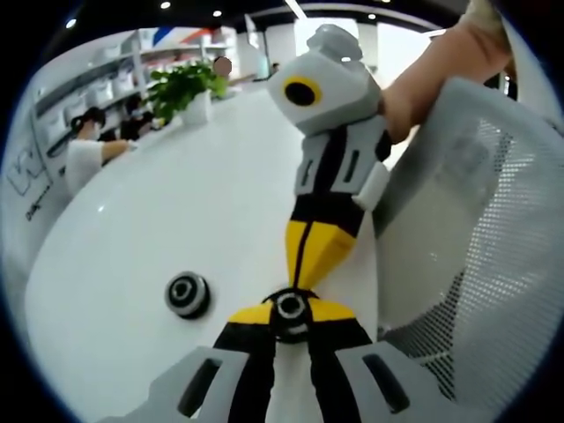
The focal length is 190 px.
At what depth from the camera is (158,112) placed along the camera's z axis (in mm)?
531

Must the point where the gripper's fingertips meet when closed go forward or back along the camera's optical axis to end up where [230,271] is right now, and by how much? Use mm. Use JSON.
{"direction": "forward", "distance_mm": 51}

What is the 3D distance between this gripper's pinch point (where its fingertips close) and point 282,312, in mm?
11

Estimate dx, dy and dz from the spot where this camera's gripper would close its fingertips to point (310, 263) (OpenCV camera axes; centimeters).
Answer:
(1.1, -2.9, -0.1)

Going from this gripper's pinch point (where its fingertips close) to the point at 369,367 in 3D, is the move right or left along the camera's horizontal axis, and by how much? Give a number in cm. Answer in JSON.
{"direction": "right", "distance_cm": 2.8}

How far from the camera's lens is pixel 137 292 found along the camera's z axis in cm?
14.9

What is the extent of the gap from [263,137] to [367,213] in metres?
0.31

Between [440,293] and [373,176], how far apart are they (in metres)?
0.14

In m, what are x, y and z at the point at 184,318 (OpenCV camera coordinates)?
(-0.093, 0.093, 0.132)

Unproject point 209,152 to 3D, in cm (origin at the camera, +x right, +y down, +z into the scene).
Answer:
(-17.9, -14.7, 38.3)

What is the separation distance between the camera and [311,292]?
0.13 metres

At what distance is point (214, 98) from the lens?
1.17 meters

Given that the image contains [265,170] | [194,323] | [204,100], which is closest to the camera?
[194,323]

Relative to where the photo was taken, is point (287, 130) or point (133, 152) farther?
point (133, 152)

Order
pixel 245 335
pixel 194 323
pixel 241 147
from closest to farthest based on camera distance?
pixel 245 335 < pixel 194 323 < pixel 241 147

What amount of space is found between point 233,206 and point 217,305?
129 mm

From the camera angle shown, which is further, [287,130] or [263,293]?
[287,130]

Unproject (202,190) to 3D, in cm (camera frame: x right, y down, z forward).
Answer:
(-13.4, -4.0, 27.0)

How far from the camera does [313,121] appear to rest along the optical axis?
0.14m

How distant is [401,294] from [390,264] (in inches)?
1.55

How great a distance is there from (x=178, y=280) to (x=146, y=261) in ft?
0.29

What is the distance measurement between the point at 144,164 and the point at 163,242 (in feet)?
1.34

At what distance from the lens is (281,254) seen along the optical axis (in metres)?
0.18

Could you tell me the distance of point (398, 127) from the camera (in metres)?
0.14

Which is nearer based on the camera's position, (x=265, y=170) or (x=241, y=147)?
(x=265, y=170)

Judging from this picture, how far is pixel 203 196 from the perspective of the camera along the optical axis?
0.26 meters

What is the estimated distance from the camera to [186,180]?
0.30 meters
